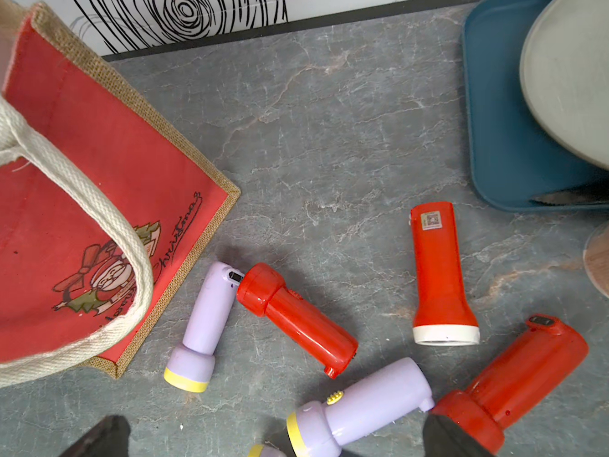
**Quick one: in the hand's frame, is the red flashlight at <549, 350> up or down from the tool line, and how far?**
7.1 cm down

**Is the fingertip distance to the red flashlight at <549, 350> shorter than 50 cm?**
yes

